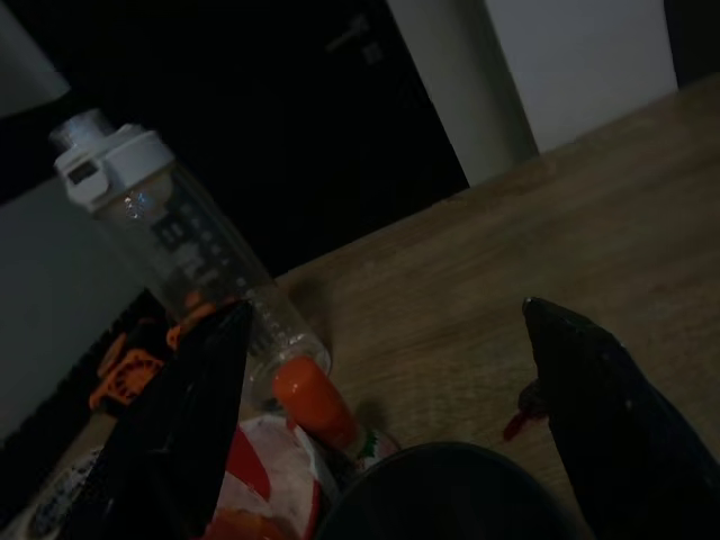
The orange cap near (308, 402) is how far from the camera? Round it.
24 cm, roughly.

Say how far point (609, 253) is from the orange cap near (308, 402). Round it.
24 cm

Which lies at a shorter distance from the camera: point (609, 253) or point (551, 124)?
Closer: point (609, 253)

Where along the depth axis is point (487, 381), counting from the camera? Round it.
Somewhere near 29 cm.

Point (514, 412) — depth? Round it.
Around 26 cm.

